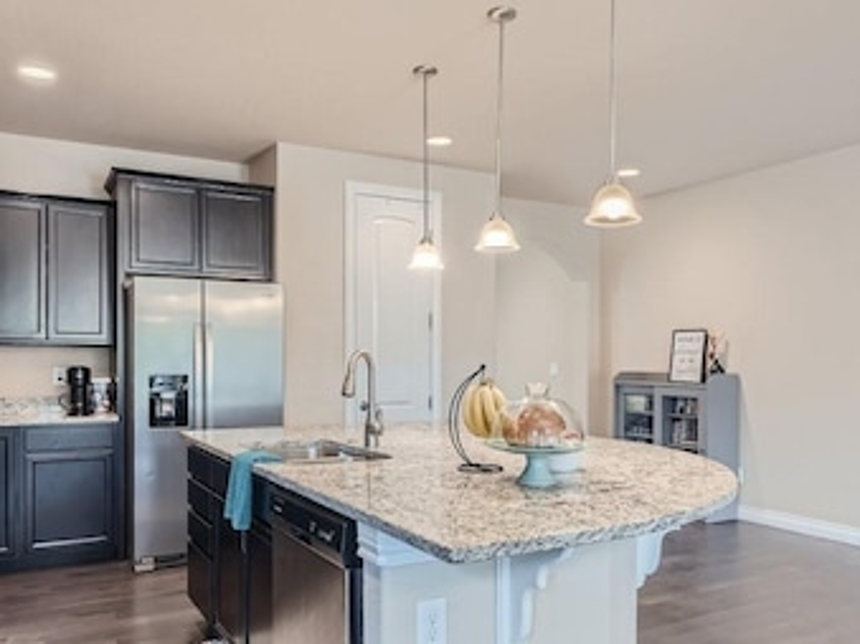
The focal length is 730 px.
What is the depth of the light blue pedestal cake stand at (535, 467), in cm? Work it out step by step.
Edge pixels: (487, 446), (583, 448)
Real size ~ 25.4 cm
Size in pixels = sqrt((583 - 487)**2 + (448 - 446)**2) = 96 px
Distance = focal length * real size / size in pixels = 730 * 25.4 / 96 = 193.1 cm
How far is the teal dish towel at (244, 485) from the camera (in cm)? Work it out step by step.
Edge pixels: (266, 450), (231, 528)
Real size ~ 28.0 cm
Size in pixels = sqrt((266 - 231)**2 + (528 - 450)**2) = 85 px
Distance = focal length * real size / size in pixels = 730 * 28.0 / 85 = 240.5 cm
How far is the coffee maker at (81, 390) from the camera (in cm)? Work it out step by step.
Edge pixels: (78, 365), (81, 416)
Real size ~ 33.2 cm
Size in pixels = sqrt((81 - 78)**2 + (416 - 365)**2) = 51 px
Distance = focal length * real size / size in pixels = 730 * 33.2 / 51 = 475.2 cm
